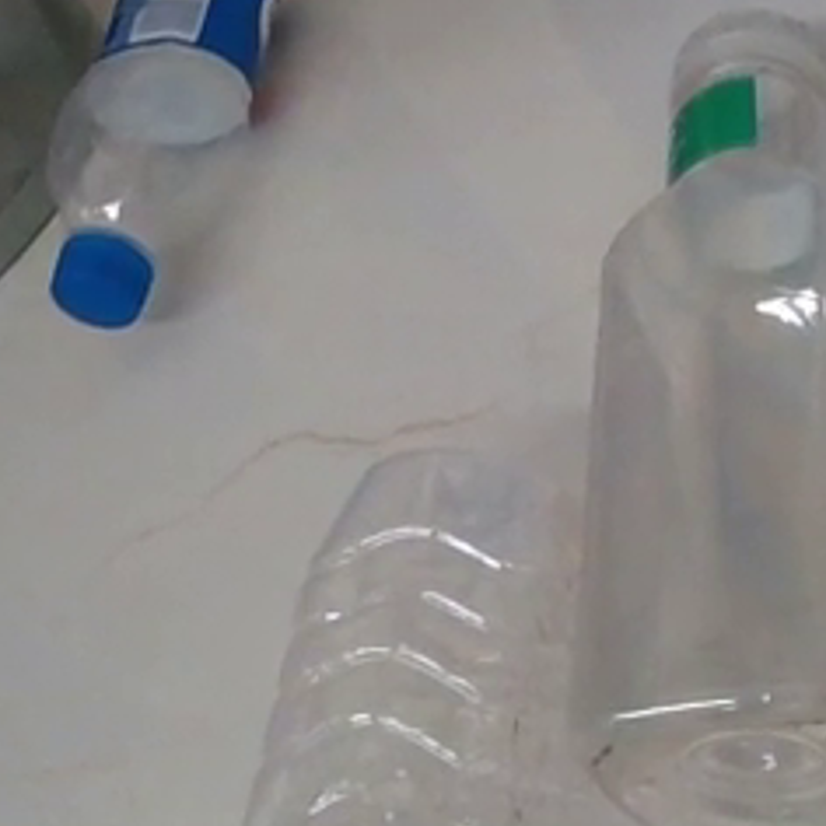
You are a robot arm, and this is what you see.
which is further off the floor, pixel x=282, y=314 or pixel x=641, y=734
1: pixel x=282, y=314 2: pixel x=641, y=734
2
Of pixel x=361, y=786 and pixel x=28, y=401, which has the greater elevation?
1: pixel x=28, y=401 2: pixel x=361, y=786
2
